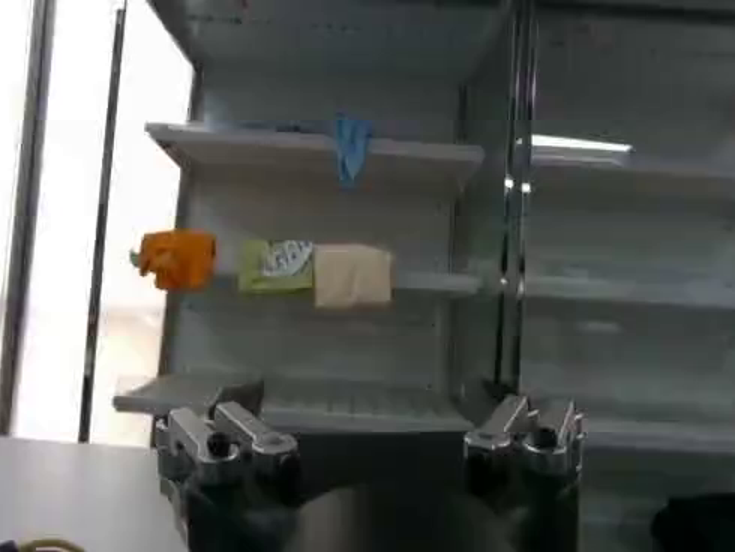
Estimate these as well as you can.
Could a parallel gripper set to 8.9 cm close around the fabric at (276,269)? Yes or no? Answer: no
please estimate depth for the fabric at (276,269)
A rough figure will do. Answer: 124 cm
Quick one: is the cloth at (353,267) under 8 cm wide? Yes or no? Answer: no
